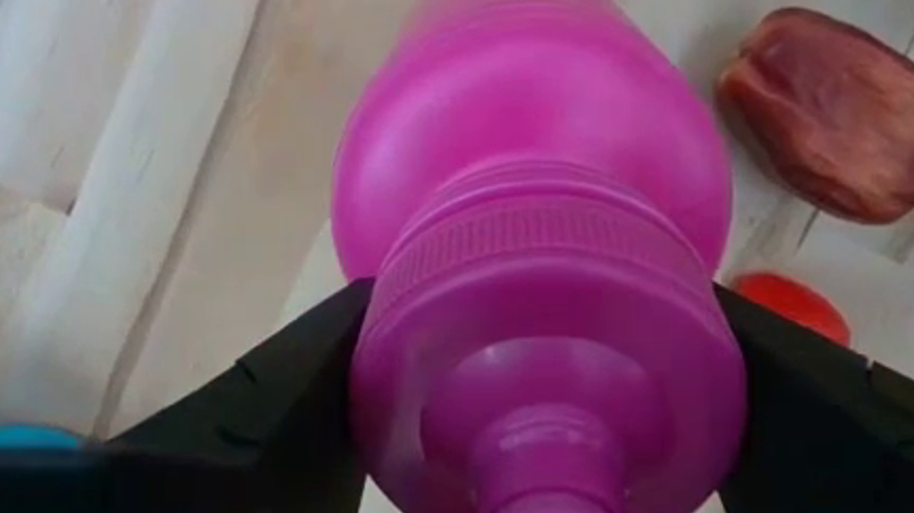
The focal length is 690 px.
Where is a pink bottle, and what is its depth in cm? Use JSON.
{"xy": [535, 172], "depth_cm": 9.1}
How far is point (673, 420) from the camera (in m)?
0.08
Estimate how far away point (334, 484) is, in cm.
7.6
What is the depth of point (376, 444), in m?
0.08
